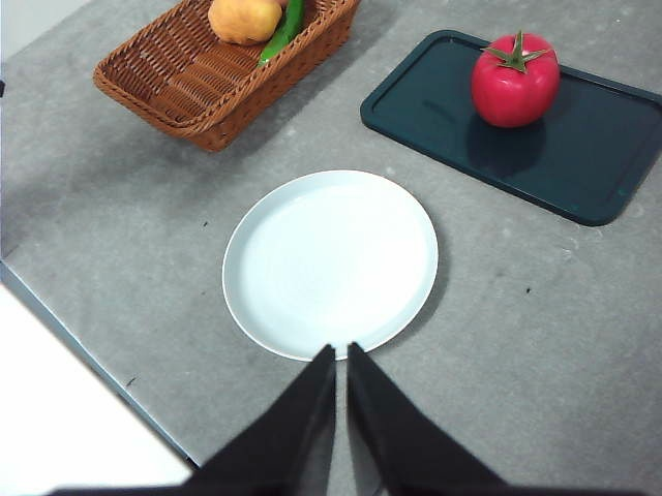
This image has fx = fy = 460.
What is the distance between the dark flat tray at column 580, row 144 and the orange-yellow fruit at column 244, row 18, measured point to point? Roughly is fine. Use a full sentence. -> The vector from the dark flat tray at column 580, row 144 to the orange-yellow fruit at column 244, row 18 has a length of 37 centimetres.
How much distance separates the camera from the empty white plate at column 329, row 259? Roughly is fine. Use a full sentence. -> From the viewpoint of this photo, the empty white plate at column 329, row 259 is 41 centimetres away.
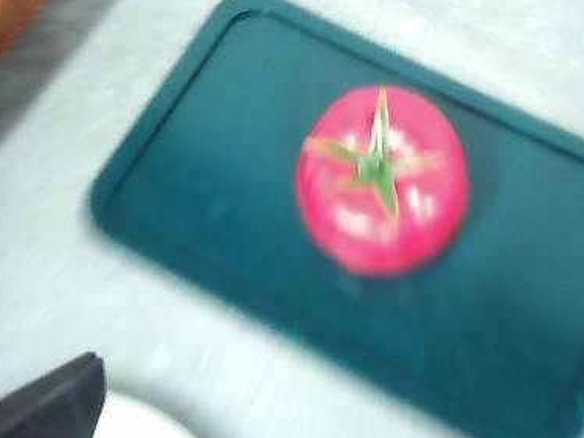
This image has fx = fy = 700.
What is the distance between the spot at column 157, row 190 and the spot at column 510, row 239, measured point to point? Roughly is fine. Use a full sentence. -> The vector from the spot at column 157, row 190 to the spot at column 510, row 239 has a length of 18 centimetres.
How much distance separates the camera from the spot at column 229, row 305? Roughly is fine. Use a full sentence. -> From the viewpoint of this photo, the spot at column 229, row 305 is 34 centimetres away.
